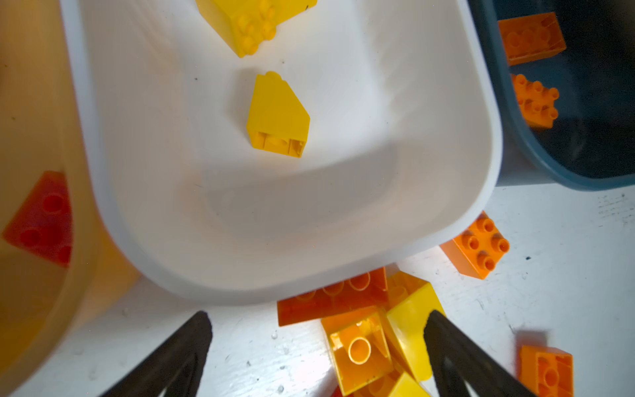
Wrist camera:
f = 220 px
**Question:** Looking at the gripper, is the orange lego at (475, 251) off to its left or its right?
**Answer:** Right

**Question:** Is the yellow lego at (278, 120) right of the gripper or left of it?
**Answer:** Left

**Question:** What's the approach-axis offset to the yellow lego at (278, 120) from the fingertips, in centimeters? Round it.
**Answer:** 6cm

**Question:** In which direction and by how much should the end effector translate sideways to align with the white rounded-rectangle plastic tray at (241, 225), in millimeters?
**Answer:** Left by 46mm

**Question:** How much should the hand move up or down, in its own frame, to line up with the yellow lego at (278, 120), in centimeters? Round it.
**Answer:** Up by 7cm

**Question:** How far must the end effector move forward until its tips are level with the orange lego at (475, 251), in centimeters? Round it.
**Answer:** 5cm

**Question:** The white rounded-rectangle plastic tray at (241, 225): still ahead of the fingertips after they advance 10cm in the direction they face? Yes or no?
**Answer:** No

